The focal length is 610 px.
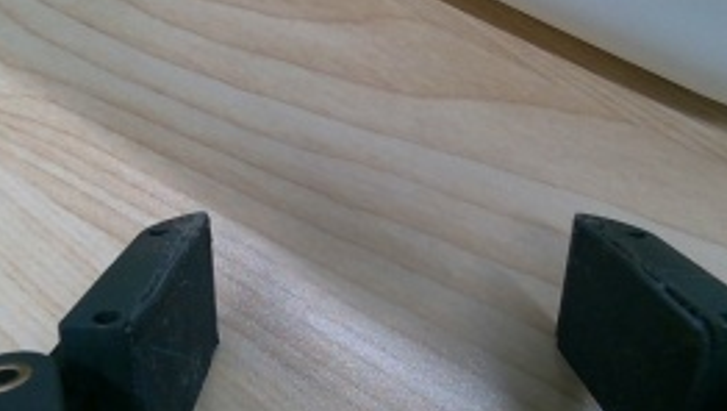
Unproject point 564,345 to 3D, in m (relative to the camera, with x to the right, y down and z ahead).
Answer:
(0.034, 0.024, 0.103)

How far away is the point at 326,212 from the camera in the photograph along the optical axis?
0.118 metres

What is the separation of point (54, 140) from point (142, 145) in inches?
0.75

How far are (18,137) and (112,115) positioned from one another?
0.020 metres

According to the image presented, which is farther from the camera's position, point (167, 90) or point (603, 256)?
point (167, 90)

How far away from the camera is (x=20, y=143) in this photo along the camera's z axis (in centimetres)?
12.4

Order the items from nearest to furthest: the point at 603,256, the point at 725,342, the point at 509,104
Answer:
the point at 725,342, the point at 603,256, the point at 509,104

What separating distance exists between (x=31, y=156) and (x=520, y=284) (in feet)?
0.331

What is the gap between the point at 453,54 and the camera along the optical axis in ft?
0.464

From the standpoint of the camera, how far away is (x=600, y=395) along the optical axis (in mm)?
84

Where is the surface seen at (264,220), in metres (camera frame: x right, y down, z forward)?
(-0.019, 0.003, 0.117)

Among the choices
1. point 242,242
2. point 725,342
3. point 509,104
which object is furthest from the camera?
point 509,104

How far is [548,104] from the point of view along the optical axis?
0.134m

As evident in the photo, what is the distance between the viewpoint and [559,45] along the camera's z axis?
5.66 inches

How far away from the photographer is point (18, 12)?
145 millimetres

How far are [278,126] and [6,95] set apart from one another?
6.1 cm

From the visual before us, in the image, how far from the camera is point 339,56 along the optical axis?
140 mm

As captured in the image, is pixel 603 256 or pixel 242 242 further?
pixel 242 242

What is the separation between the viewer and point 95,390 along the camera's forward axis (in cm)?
5.8

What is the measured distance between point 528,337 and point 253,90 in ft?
0.254

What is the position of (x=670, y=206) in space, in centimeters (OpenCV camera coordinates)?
(6.0, 0.0, 12.1)

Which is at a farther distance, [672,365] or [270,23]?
[270,23]

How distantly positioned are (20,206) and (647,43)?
128 millimetres
